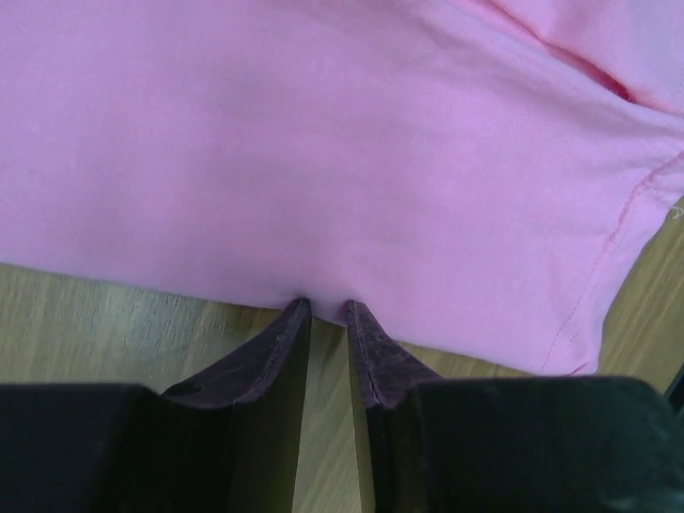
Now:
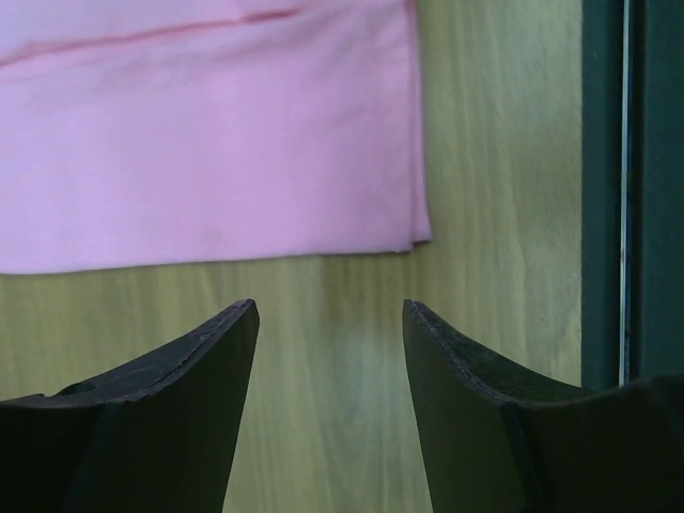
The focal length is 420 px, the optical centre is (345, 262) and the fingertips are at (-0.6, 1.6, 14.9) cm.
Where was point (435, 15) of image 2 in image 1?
out of view
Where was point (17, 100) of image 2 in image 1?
out of view
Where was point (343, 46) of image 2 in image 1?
[633, 161]
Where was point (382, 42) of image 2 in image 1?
[665, 181]
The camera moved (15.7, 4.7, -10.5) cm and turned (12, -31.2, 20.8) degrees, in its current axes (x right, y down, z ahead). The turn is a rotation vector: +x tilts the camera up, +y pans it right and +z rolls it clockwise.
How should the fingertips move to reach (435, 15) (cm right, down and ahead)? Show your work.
Match in image 1: out of view, so can't triangulate
Estimated depth ≈ 18.4 cm
Right of the camera ≈ 4.0 cm
Down from the camera ≈ -11.0 cm
From the fingertips = (right, down, depth) − fingertips = (4.0, -11.0, 18.4) − (-0.6, 1.6, 14.9) = (4.6, -12.6, 3.5) cm
Would the fingertips close on that exact spot? no
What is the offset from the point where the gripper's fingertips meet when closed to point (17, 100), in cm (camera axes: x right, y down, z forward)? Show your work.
Match in image 1: out of view, so can't triangulate
Estimated depth ≈ 23.7 cm
Right of the camera ≈ -18.7 cm
Down from the camera ≈ -9.2 cm
From the fingertips = (right, down, depth) − fingertips = (-18.7, -9.2, 23.7) − (-0.6, 1.6, 14.9) = (-18.1, -10.8, 8.8) cm
Would the fingertips close on that exact spot? no
